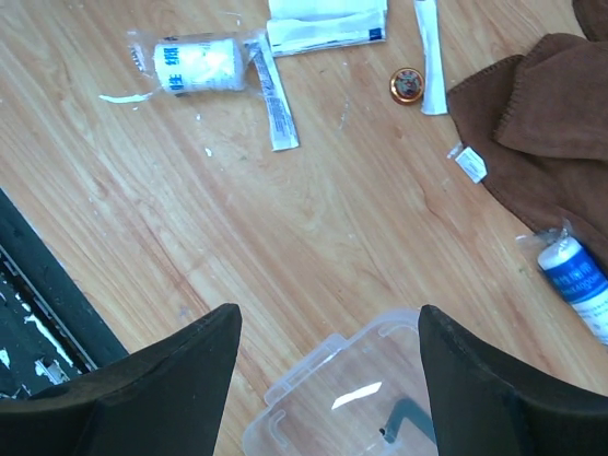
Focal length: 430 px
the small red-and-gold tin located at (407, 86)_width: 2.4 cm
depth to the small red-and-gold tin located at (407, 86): 31.0 cm
